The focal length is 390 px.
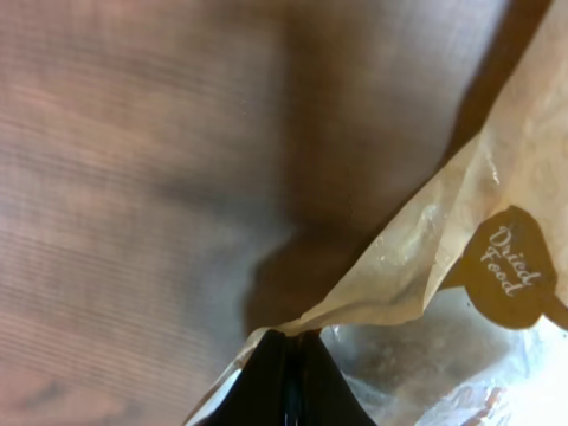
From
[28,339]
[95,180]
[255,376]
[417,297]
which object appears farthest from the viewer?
[28,339]

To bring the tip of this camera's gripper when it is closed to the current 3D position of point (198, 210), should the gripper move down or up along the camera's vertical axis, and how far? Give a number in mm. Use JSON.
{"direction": "up", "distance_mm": 35}

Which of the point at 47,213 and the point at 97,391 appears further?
the point at 97,391

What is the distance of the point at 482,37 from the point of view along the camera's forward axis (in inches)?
3.17

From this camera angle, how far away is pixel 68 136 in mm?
106

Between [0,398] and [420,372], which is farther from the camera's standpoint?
[0,398]

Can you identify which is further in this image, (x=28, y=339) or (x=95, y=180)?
(x=28, y=339)

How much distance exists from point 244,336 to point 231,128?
0.065m

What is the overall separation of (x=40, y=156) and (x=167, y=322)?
62 millimetres

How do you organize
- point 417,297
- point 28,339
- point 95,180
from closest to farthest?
1. point 417,297
2. point 95,180
3. point 28,339

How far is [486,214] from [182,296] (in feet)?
0.288

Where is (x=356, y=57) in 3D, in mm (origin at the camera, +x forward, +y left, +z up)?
(86, -16, 35)

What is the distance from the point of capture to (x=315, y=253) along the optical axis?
10.6 cm

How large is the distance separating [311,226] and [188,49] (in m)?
0.054

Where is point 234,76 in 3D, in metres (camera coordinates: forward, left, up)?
(0.092, 0.012, 0.033)

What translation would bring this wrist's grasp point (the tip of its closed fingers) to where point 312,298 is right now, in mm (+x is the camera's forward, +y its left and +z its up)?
(16, -7, 9)

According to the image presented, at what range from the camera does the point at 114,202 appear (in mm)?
112

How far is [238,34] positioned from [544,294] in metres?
0.092

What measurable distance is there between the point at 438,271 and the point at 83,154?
98 mm

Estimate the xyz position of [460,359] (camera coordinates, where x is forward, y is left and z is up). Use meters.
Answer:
(0.095, -0.044, -0.037)

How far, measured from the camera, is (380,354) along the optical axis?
0.095 metres

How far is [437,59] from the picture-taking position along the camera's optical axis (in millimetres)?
84

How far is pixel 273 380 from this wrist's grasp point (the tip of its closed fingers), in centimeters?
2.7

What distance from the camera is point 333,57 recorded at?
0.087m

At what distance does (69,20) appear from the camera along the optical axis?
9.5 centimetres

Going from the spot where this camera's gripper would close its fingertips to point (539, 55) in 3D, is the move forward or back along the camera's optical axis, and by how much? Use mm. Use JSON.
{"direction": "back", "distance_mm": 21}

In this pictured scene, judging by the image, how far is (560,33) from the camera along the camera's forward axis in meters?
0.072
